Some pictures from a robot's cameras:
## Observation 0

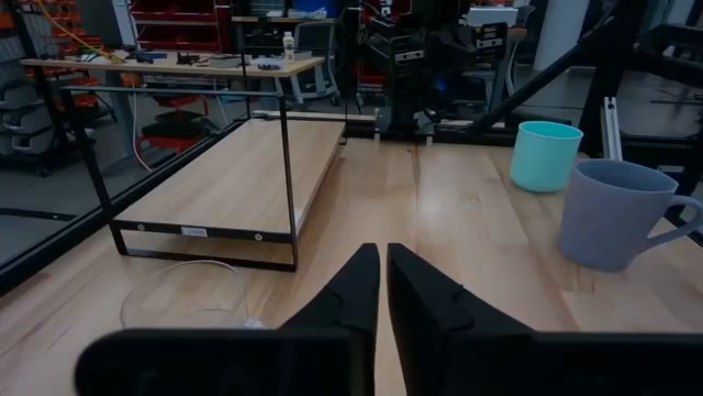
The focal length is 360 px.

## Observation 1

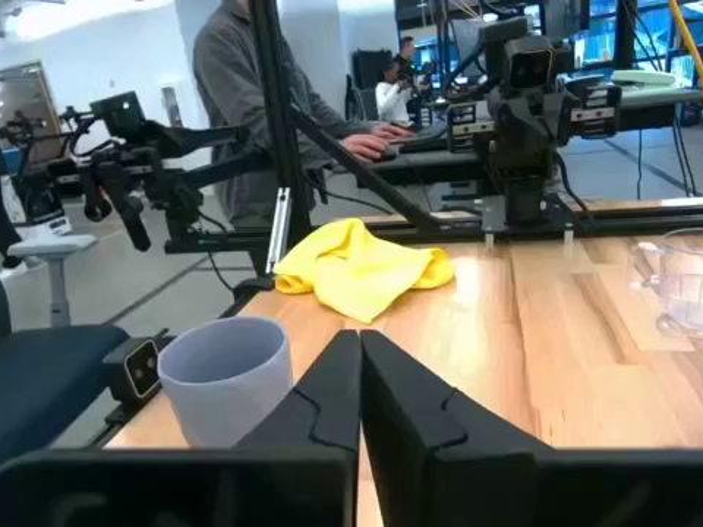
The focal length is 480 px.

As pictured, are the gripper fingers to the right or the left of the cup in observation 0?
left
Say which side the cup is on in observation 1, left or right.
left
